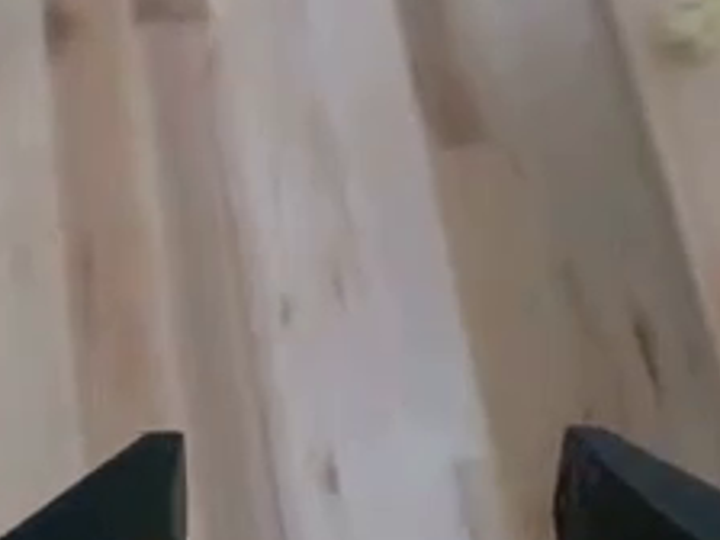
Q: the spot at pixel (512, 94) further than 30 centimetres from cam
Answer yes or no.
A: yes
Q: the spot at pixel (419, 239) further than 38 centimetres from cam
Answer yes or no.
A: yes
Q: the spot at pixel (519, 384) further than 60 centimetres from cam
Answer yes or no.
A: no
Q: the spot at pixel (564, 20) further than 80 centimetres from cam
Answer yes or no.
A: no
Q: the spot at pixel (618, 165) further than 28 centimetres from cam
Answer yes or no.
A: yes
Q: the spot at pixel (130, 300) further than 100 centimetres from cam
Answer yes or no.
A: no
